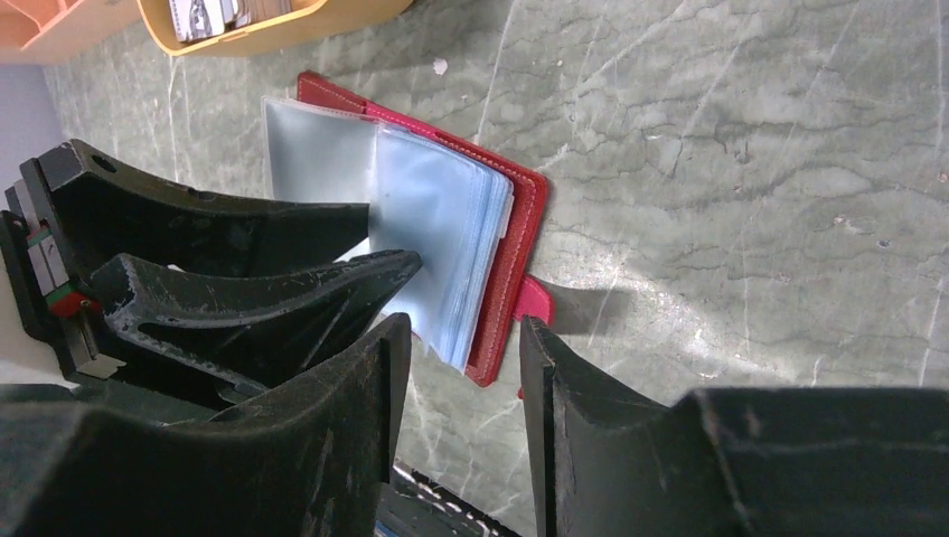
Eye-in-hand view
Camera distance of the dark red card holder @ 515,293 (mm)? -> The camera is 200 mm from the dark red card holder @ 515,293.
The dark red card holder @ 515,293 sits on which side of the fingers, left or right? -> It's right for the dark red card holder @ 515,293.
